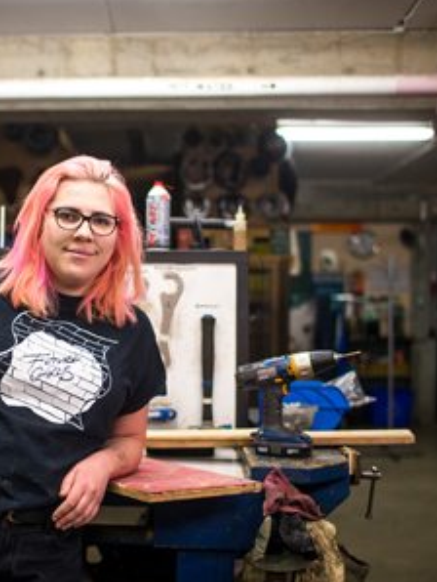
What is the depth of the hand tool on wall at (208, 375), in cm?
262.1
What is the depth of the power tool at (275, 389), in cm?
225.6
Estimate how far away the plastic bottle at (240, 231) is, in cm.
271.9
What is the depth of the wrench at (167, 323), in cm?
263.3
